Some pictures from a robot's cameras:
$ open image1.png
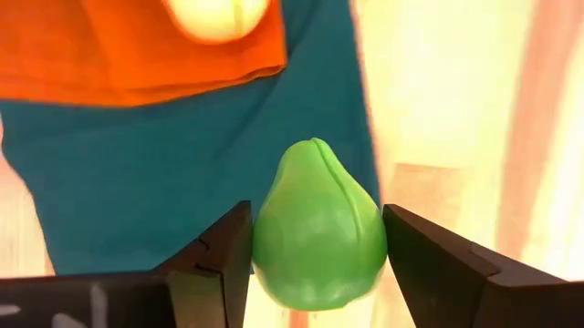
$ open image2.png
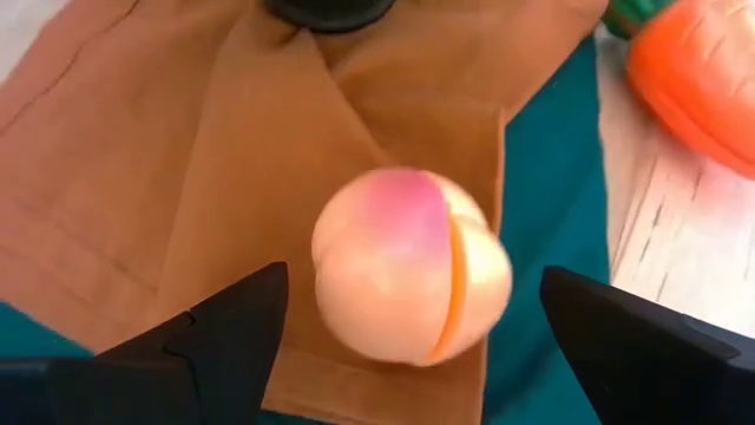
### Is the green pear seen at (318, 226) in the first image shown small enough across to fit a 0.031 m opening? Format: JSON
{"value": false}

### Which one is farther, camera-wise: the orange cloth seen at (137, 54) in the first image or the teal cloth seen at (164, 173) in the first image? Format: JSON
{"value": "teal cloth"}

